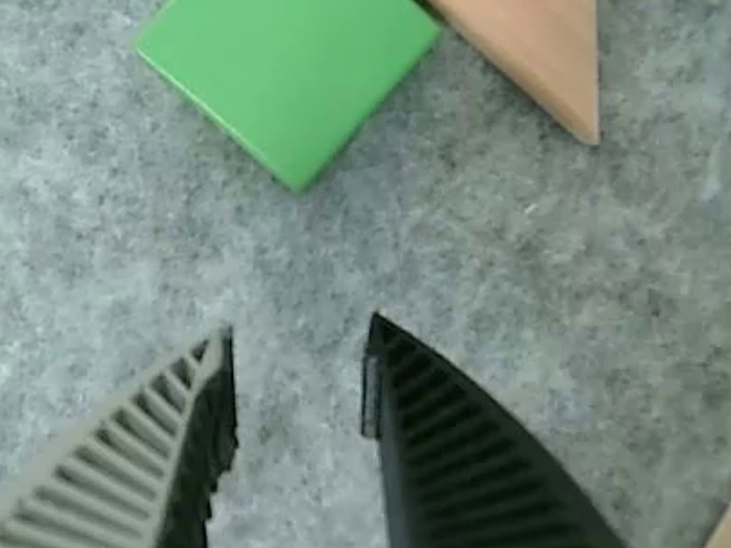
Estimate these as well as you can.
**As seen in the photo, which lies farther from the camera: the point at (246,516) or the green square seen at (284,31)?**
the point at (246,516)

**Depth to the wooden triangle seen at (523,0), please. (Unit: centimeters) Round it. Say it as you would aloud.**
thirteen centimetres

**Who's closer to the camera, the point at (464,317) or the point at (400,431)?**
the point at (400,431)

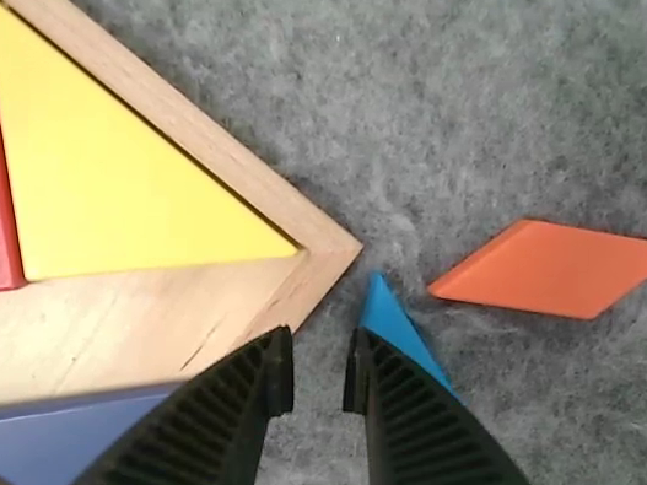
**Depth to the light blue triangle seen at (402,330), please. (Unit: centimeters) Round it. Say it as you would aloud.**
fifteen centimetres

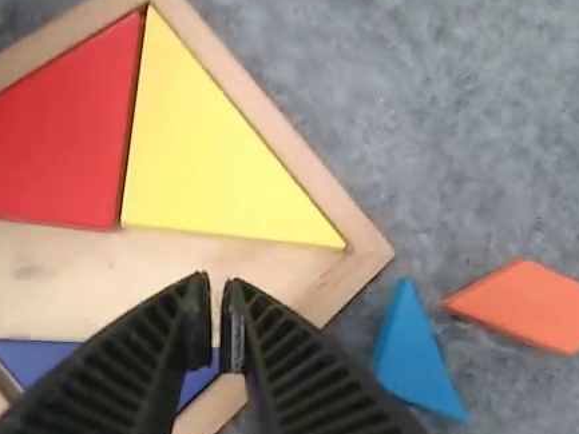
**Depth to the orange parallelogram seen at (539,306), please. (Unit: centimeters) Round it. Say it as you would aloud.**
twenty-one centimetres

